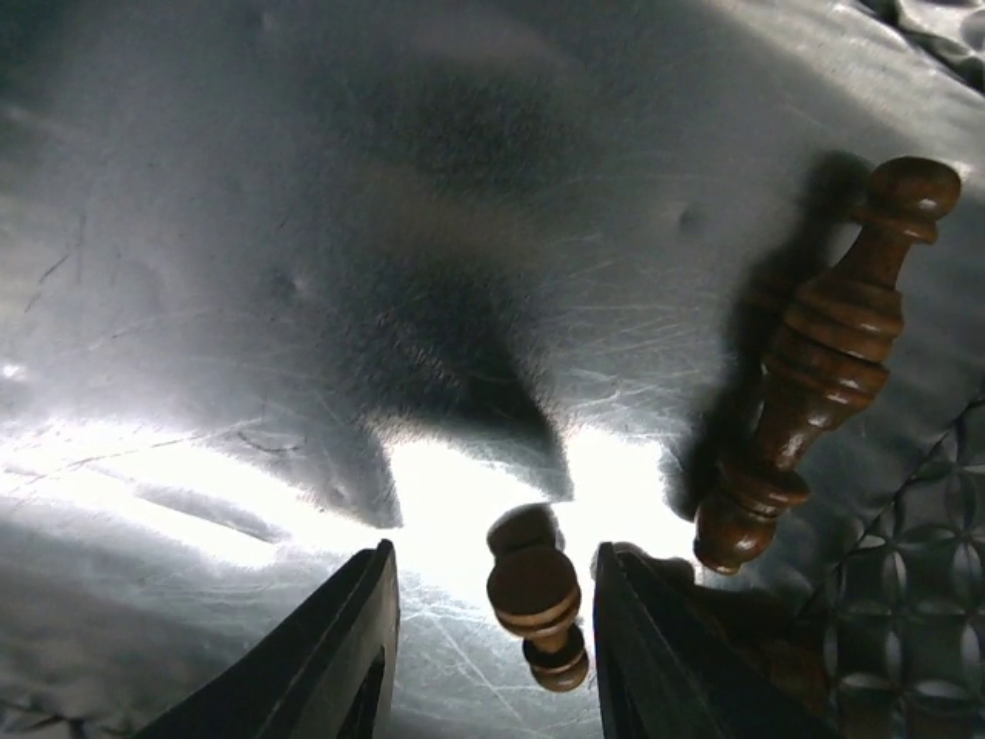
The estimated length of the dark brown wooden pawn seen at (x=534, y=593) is 3 cm.
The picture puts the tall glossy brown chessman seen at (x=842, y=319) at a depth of 9 cm.
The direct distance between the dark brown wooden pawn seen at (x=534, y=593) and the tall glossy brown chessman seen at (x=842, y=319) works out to 6 cm.
